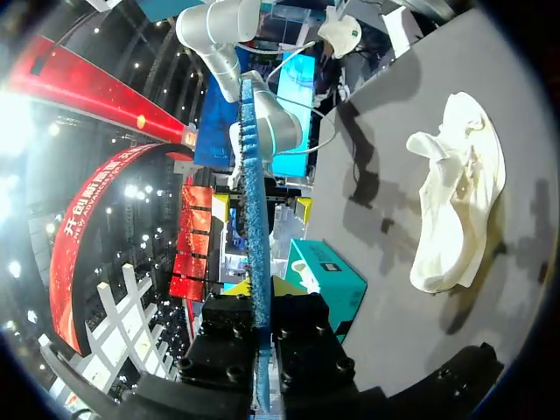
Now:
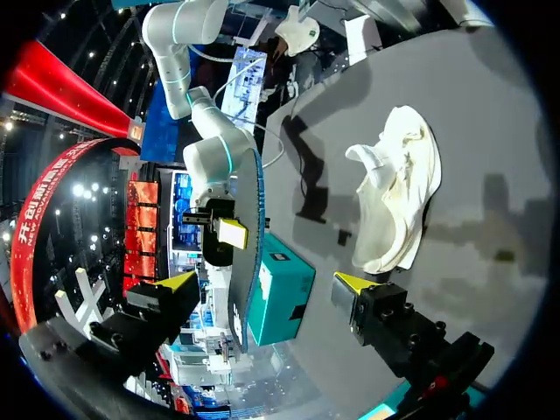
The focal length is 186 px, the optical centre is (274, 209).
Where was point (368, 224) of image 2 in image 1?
[432, 230]
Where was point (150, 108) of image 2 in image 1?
[203, 114]
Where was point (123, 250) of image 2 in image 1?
[175, 251]
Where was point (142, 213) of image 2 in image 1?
[196, 216]
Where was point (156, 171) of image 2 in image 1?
[211, 177]
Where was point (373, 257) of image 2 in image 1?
[435, 272]
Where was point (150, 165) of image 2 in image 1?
[205, 170]
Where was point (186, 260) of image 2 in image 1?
[238, 264]
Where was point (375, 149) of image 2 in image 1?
[438, 139]
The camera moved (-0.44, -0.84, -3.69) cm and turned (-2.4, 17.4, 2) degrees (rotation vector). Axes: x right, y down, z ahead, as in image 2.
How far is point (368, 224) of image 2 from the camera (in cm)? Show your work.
Same point in image 1: (432, 230)
Lens distortion: too large to triangulate
Estimated depth: about 27.3 cm
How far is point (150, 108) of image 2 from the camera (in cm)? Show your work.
Same point in image 1: (203, 114)
Lens distortion: too large to triangulate
Estimated depth: about 167.8 cm
